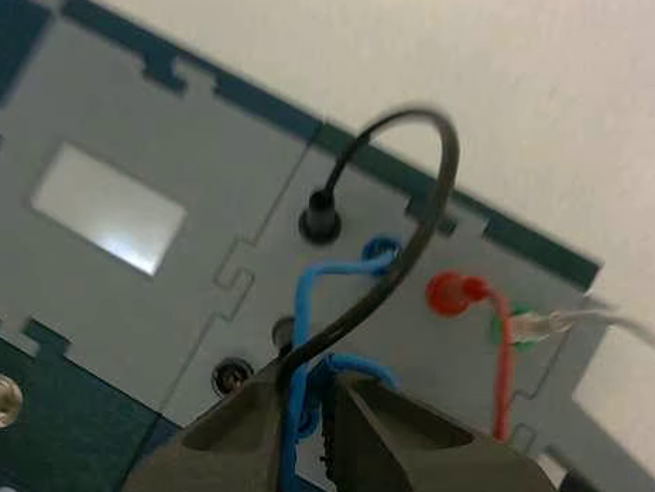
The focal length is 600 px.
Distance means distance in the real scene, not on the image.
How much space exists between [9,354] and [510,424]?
0.164 metres

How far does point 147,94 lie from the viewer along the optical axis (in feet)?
0.653

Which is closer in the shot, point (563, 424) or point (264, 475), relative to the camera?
point (264, 475)

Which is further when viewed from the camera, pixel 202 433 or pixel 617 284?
pixel 617 284

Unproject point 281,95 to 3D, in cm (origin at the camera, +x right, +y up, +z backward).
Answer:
(-1.6, 5.0, -20.1)

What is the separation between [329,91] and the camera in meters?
0.203

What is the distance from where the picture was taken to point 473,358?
0.192 m

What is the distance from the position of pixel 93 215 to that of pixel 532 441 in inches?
6.24

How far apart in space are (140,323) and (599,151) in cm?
16.3

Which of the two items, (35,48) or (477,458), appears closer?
(477,458)

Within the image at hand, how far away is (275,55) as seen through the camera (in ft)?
0.670

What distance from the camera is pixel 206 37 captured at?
0.673ft

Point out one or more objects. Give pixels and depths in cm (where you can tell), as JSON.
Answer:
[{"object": "red lead", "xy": [501, 373], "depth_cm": 19.1}, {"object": "blue wire", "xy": [311, 280]}, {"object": "black lead", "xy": [448, 163]}]

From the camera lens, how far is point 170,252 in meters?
0.194

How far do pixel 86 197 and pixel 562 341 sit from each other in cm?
16.0

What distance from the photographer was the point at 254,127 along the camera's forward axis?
7.81 inches

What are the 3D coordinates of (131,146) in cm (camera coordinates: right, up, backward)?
(-6.6, 3.3, -19.7)

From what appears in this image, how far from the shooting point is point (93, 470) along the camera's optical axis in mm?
186
